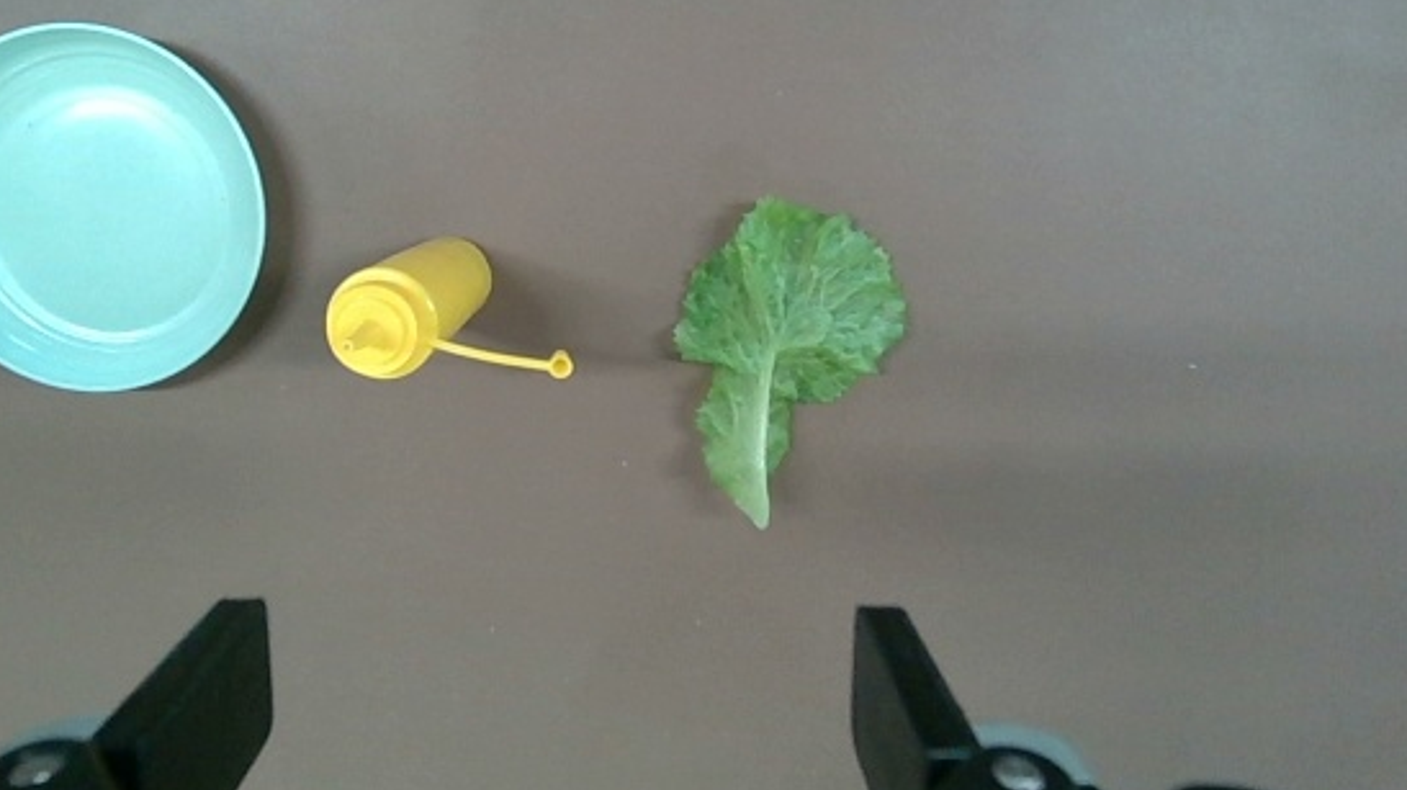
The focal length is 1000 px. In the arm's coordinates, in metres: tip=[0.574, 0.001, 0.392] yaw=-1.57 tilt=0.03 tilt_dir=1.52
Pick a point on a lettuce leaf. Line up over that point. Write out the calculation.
Lettuce leaf: at (793, 307)
Going straight down, the gripper lands at: (635, 293)
Offset right in the picture ~ 0.085 m
Offset up in the picture ~ -0.005 m
Picture right, in the arm's axes = (cos(yaw), sin(yaw)) = (cos(-1.57), sin(-1.57)) = (0.001, -1.000)
Picture up, in the arm's axes = (-sin(yaw), cos(yaw)) = (1.000, 0.001)
Move = offset right * picture right + offset up * picture up = 0.085 * (0.001, -1.000) + (-0.005) * (1.000, 0.001) = (-0.005, -0.085) m
Goal = tip + move = (0.574, 0.001) + (-0.005, -0.085) = (0.569, -0.084) m
Length of the move = sqrt((-0.005)**2 + (-0.085)**2) = 0.085 m
Already lined up (within 0.02 m)? 0.085 >= 0.02, so no
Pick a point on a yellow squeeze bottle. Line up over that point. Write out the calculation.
Yellow squeeze bottle: at (399, 312)
Going straight down, the gripper lands at: (635, 293)
Offset right in the picture ~ -0.092 m
Offset up in the picture ~ 0.014 m
Picture right, in the arm's axes = (cos(yaw), sin(yaw)) = (cos(-1.57), sin(-1.57)) = (0.001, -1.000)
Picture up, in the arm's axes = (-sin(yaw), cos(yaw)) = (1.000, 0.001)
Move = offset right * picture right + offset up * picture up = -0.092 * (0.001, -1.000) + 0.014 * (1.000, 0.001) = (0.014, 0.092) m
Goal = tip + move = (0.574, 0.001) + (0.014, 0.092) = (0.588, 0.093) m
Length of the move = sqrt(0.014**2 + 0.092**2) = 0.093 m
Already lined up (within 0.02 m)? 0.093 >= 0.02, so no
